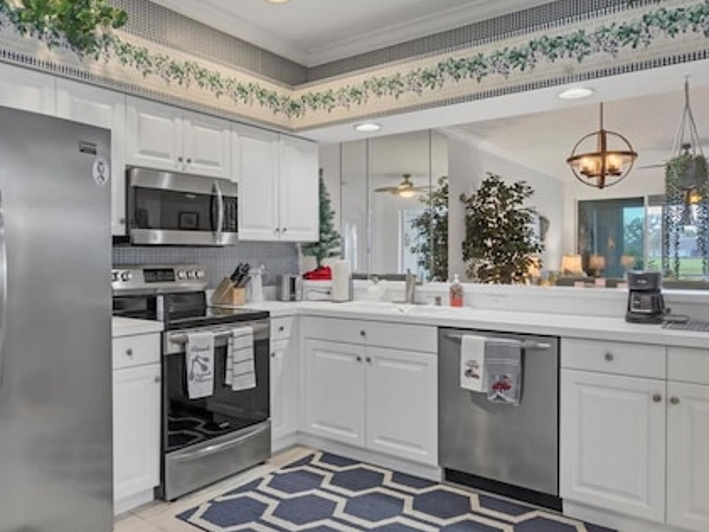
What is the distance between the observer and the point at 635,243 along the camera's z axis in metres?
5.11

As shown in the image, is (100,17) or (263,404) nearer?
(100,17)

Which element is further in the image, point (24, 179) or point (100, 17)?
point (100, 17)

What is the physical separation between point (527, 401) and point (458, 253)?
6.16 feet

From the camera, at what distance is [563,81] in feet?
9.46

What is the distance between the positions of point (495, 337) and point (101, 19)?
2.40m

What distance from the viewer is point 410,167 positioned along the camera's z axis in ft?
15.0

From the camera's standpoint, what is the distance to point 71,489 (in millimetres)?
2173

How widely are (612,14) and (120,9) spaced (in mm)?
2358

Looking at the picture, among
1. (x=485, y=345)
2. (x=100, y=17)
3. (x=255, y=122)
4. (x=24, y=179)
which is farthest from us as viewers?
(x=255, y=122)

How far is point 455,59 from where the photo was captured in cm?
321

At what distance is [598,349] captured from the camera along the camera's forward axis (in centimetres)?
271

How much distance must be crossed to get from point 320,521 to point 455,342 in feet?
3.68

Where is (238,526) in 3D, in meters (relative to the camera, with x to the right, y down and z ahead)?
(-0.54, 1.19, 2.59)

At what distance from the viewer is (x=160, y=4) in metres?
3.08

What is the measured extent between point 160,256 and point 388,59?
1900mm

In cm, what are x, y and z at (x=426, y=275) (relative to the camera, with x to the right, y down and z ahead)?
(54, 7, 443)

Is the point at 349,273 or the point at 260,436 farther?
the point at 349,273

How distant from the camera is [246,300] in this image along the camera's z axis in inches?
150

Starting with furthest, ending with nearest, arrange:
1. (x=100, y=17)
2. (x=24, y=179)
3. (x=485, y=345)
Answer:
1. (x=485, y=345)
2. (x=100, y=17)
3. (x=24, y=179)

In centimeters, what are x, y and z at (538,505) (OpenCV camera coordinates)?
(90, 119, 292)

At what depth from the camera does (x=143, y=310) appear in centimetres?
314

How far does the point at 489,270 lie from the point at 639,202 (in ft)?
5.77
